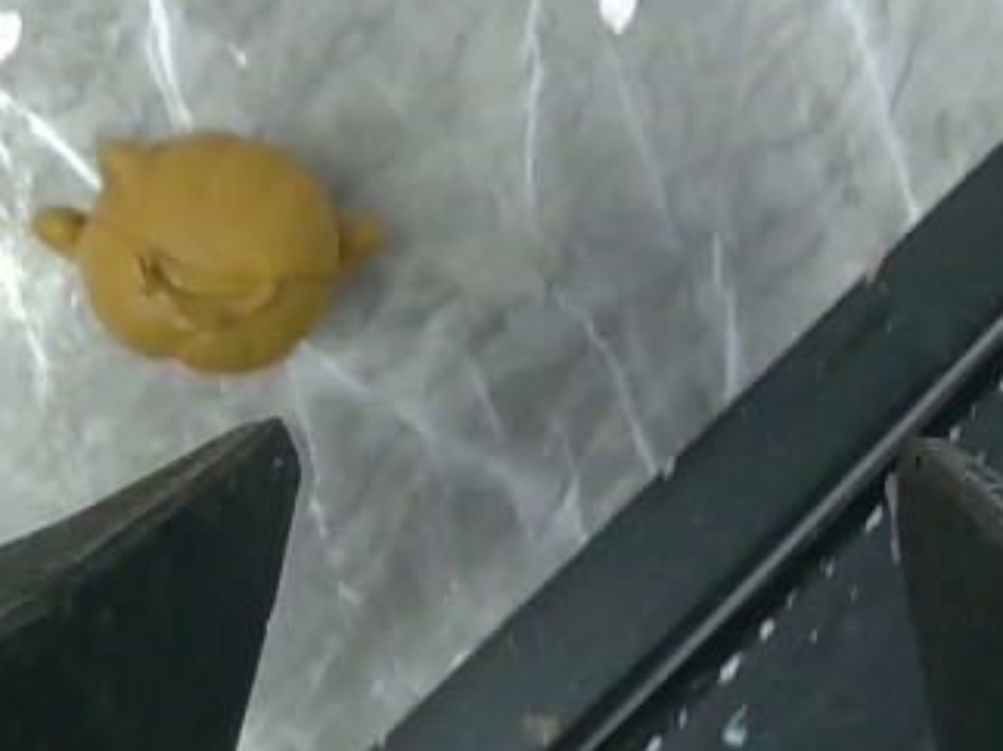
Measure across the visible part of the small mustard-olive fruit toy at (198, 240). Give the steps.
Physical size ≈ 3.5 cm
Opposite edges: (117, 340), (275, 148)
Size in pixels = √((275 - 117)² + (340 - 148)²) = 249 px
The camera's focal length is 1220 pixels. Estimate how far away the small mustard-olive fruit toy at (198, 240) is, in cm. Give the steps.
Distance = focal length · physical size / size in pixels = 1220 · 3.5 / 249 = 17.1 cm
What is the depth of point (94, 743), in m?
0.098
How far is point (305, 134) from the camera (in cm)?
21.4
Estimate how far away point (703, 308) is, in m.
0.236
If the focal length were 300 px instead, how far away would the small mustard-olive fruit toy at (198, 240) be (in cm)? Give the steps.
Distance = focal length · physical size / size in pixels = 300 · 3.5 / 249 = 4.2 cm
